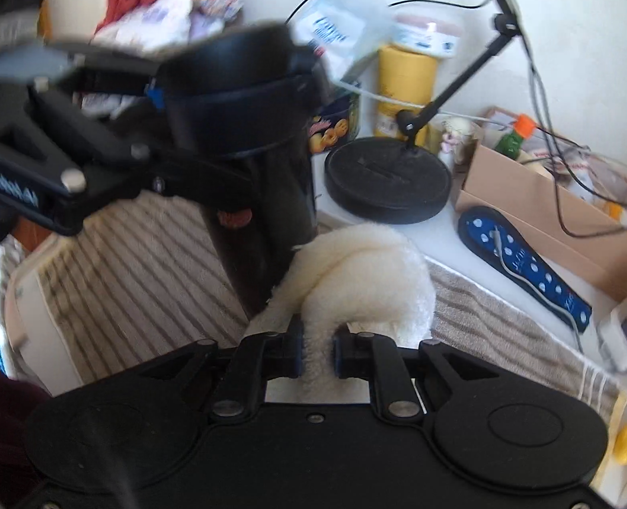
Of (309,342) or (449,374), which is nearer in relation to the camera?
(449,374)

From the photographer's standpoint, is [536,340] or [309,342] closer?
[309,342]

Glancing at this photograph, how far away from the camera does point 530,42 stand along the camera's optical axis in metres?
0.25

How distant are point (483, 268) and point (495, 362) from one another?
0.355 feet

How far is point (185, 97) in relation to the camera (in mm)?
86

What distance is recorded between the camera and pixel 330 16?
25.8 centimetres

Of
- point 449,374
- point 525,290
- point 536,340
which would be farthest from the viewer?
point 525,290

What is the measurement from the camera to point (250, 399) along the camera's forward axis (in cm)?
5.9

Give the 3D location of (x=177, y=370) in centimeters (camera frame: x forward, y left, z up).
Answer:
(7.6, 4.0, -3.4)

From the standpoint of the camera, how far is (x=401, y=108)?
35.7 centimetres

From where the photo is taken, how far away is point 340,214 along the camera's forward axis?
1.083 ft

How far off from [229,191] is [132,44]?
49.5 cm

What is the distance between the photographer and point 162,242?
31.0 cm

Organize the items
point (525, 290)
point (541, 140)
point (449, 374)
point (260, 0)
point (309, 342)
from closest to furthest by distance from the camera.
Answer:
point (449, 374) → point (309, 342) → point (525, 290) → point (541, 140) → point (260, 0)

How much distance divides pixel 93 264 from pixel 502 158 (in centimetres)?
47.8

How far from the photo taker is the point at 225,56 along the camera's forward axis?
7.8 cm

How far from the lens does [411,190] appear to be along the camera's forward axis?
0.32 metres

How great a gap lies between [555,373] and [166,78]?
33.6 centimetres

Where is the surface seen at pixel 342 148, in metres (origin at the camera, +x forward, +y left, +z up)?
(0.378, -0.039, 0.141)

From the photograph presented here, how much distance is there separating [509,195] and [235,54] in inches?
12.02

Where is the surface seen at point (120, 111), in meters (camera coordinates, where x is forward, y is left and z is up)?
(0.383, 0.328, 0.242)

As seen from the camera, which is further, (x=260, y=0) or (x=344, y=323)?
(x=260, y=0)

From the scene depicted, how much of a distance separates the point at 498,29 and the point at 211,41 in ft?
1.10
